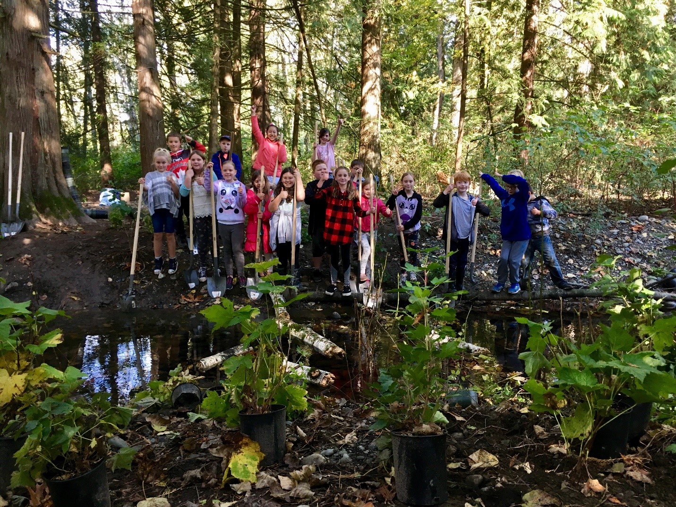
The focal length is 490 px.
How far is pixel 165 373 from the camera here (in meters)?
5.19

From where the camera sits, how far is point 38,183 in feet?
31.2

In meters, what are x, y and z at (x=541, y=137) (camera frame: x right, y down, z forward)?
(4.35, -2.47, 10.47)

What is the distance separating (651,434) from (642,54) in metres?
17.2

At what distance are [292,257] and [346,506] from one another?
5.68 m

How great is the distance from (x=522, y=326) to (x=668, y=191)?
8.48 meters

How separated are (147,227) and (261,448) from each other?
7879 mm

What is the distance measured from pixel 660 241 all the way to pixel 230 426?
35.5ft

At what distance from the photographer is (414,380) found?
2527 mm

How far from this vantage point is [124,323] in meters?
7.18

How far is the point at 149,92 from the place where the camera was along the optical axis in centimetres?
972

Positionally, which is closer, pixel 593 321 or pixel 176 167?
pixel 593 321

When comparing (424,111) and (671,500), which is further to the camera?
(424,111)

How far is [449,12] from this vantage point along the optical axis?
1528 centimetres

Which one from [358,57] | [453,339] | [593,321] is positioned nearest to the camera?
[453,339]

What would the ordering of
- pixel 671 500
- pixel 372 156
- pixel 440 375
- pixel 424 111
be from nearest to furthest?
pixel 671 500 → pixel 440 375 → pixel 372 156 → pixel 424 111

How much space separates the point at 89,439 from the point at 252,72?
509 inches

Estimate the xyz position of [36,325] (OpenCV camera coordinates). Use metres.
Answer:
(-1.77, 0.42, 2.88)

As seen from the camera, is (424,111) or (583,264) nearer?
(583,264)

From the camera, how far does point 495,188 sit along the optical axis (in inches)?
329

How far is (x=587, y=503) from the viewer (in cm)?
240

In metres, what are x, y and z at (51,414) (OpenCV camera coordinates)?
(-1.39, 0.78, 2.38)

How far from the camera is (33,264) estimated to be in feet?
26.9
